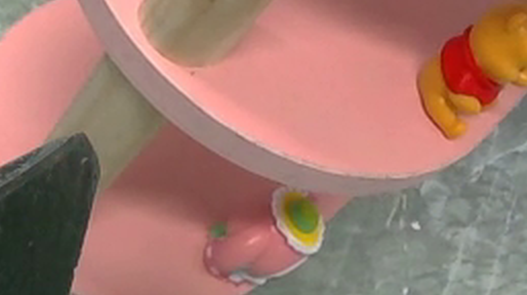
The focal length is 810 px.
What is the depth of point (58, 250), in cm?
13.3
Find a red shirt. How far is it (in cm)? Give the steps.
Pixel: (466, 78)
Edge pixels: (450, 40), (483, 106)
Size in pixels = sqrt((483 - 450)^2 + (106 - 40)^2) = 74 px
True size ≈ 2.5 cm
Depth = focal length * true size / size in pixels = 810 * 2.5 / 74 = 27.4 cm
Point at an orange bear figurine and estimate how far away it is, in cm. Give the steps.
Pixel: (503, 48)
Edge pixels: (467, 28), (507, 83)
Size in pixels = sqrt((507 - 467)^2 + (83 - 28)^2) = 68 px
True size ≈ 2.2 cm
Depth = focal length * true size / size in pixels = 810 * 2.2 / 68 = 26.2 cm
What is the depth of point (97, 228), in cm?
36.3
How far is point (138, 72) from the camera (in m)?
0.23
